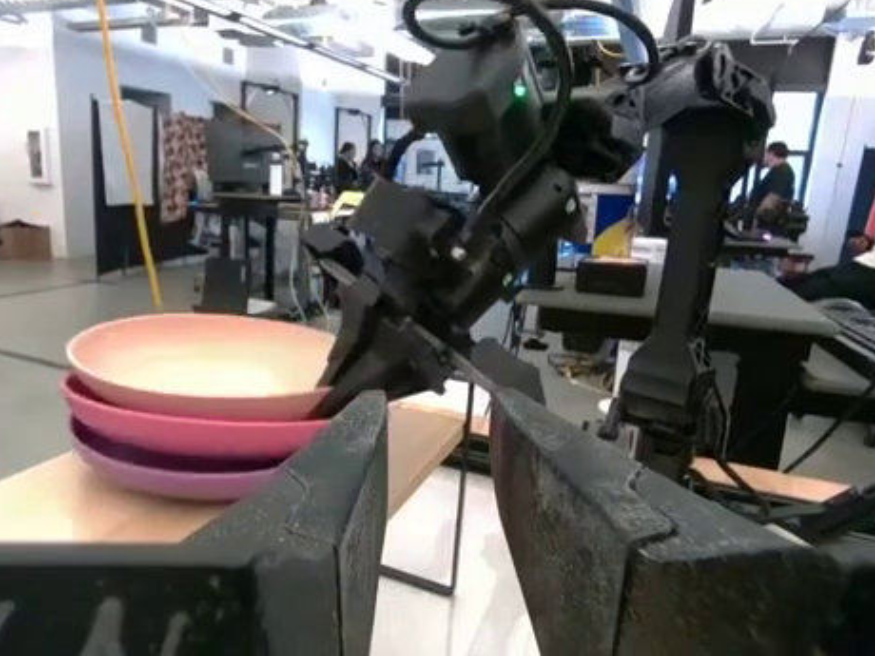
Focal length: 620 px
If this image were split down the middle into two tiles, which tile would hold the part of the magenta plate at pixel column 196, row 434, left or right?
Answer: Left.
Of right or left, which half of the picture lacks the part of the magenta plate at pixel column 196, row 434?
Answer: Right.
